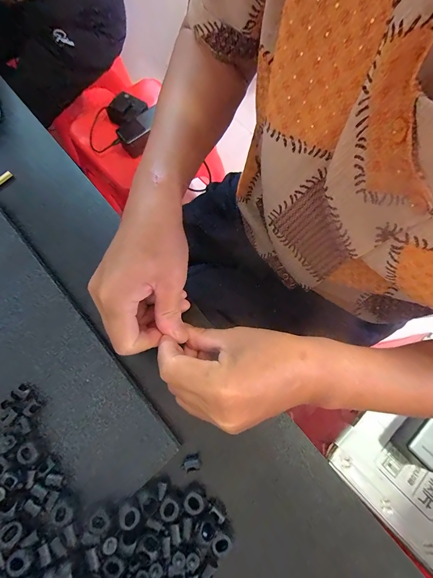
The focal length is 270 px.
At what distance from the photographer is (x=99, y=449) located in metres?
0.215

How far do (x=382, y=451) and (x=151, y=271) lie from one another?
539 mm

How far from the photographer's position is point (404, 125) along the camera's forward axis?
154mm

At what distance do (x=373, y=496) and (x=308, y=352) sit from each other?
455mm

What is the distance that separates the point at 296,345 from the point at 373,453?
0.432 m

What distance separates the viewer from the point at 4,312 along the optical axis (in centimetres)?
25.5

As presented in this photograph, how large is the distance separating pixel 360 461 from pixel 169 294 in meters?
0.495

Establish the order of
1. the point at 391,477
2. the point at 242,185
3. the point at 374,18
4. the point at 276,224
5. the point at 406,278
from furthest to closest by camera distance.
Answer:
1. the point at 391,477
2. the point at 242,185
3. the point at 276,224
4. the point at 406,278
5. the point at 374,18

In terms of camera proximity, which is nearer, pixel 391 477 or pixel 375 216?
pixel 375 216

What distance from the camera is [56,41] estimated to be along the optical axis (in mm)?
666

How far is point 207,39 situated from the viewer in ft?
0.814

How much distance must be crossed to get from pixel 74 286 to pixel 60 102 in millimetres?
752

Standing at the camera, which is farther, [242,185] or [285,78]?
[242,185]

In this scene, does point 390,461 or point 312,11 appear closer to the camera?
point 312,11

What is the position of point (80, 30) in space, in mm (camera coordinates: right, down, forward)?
(-336, -636, 673)

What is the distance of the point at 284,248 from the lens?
1.013 feet

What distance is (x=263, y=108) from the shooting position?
266mm

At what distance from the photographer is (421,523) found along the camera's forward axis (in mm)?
460

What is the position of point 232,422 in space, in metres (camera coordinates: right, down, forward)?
(0.010, 0.087, 0.179)

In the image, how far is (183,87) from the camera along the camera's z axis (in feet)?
0.867

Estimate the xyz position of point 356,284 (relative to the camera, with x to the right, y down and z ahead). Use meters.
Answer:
(0.149, -0.005, 0.290)

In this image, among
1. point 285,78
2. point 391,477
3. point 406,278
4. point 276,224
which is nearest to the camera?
point 285,78

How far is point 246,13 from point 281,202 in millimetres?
150
